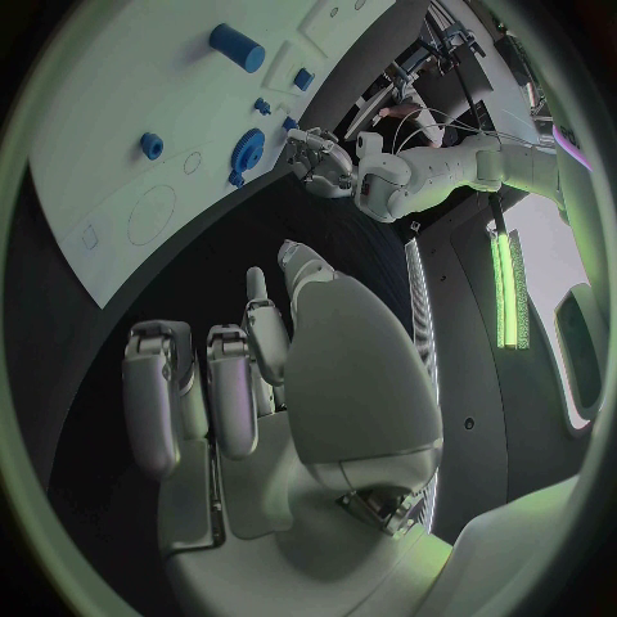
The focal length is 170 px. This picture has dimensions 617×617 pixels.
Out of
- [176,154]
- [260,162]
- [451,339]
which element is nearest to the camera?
[176,154]

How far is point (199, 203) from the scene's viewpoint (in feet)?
0.68

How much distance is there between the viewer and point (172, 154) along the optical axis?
10.4cm

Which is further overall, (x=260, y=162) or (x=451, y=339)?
(x=451, y=339)

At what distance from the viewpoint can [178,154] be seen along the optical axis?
0.370 ft

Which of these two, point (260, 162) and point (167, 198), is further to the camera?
point (260, 162)

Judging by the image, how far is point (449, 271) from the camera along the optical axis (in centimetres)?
155.4

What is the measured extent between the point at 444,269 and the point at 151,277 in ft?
7.86

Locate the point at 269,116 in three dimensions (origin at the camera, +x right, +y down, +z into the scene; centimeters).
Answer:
(-5.2, -22.8, 19.1)

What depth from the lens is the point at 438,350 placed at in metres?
1.28

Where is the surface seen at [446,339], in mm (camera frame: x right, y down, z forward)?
(1298, 229, 1257)

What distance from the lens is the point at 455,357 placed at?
110.7cm

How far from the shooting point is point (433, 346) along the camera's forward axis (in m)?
1.34

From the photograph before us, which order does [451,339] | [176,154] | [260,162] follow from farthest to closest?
[451,339]
[260,162]
[176,154]

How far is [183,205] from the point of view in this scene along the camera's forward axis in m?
0.17

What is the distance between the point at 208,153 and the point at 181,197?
53 millimetres

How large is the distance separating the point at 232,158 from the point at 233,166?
0.39 inches

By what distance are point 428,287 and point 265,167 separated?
6.903 feet

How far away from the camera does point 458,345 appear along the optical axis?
1.13 meters

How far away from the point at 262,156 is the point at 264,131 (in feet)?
0.21

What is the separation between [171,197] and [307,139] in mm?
229

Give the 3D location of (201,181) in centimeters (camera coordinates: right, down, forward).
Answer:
(-13.3, -13.1, 17.5)
